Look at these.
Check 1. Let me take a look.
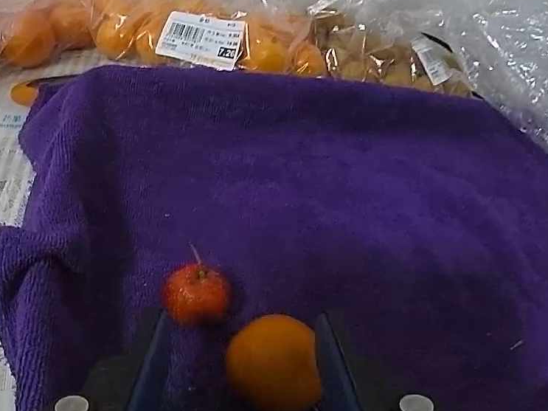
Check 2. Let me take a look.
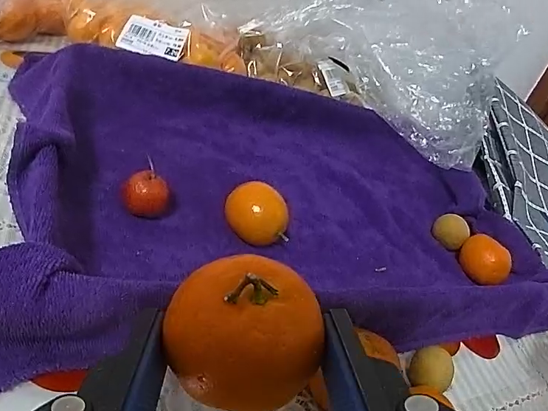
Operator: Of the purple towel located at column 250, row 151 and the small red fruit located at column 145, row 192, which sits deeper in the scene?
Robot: The purple towel.
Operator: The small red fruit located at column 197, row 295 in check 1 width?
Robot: Around 24 mm.
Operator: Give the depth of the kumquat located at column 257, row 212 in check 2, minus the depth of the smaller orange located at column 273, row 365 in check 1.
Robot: 97 mm.
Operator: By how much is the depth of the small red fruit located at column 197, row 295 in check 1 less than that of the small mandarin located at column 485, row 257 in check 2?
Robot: 124 mm.
